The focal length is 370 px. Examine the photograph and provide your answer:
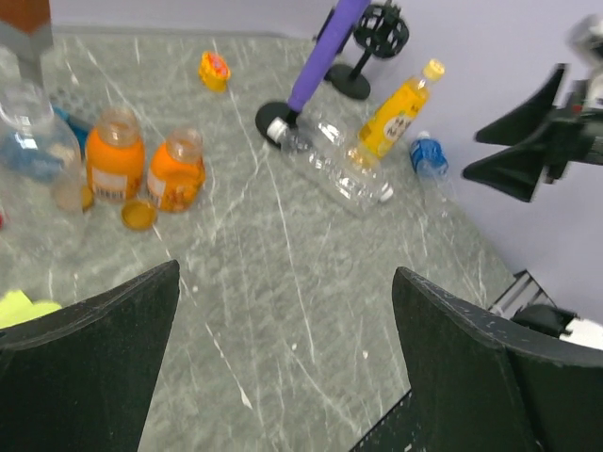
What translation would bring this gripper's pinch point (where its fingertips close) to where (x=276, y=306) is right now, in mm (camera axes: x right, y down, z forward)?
(-25, 85, 334)

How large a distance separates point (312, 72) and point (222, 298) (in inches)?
13.01

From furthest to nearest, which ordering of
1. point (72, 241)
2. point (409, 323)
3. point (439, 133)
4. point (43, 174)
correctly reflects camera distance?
point (439, 133) > point (72, 241) > point (43, 174) > point (409, 323)

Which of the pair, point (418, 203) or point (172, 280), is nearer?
point (172, 280)

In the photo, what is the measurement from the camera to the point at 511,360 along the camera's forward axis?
0.066 m

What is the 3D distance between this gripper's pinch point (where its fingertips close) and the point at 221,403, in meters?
0.311

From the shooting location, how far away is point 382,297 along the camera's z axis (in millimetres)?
568

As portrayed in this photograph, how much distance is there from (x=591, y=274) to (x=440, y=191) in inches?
12.21

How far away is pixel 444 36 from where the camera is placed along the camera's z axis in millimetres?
739

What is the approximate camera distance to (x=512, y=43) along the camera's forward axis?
2.153ft

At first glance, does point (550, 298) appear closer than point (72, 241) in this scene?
No

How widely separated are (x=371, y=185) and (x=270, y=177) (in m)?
0.186

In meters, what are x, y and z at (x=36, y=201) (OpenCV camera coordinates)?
(-0.226, -0.023, 0.312)

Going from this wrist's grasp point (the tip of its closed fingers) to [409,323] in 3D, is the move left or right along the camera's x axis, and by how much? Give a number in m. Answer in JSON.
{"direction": "right", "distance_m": 0.043}

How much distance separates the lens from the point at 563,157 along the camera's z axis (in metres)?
0.379

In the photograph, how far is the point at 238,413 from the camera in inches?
15.69

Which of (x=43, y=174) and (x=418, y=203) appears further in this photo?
(x=418, y=203)

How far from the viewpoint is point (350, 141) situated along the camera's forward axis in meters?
0.643

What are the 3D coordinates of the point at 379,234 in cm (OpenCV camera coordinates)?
(13.6, 1.1, 63.6)

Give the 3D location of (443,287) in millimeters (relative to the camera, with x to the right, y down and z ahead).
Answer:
(248, 103, 639)

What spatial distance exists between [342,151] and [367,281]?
22.9 cm

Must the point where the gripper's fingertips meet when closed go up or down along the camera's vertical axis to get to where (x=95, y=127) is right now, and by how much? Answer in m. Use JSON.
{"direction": "up", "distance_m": 0.125}

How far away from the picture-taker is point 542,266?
2.419 ft

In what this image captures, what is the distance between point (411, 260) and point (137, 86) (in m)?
0.530

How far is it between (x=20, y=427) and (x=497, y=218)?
84.9 centimetres

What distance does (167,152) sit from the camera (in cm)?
41.6

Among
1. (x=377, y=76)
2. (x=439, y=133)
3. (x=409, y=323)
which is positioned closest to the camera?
(x=409, y=323)
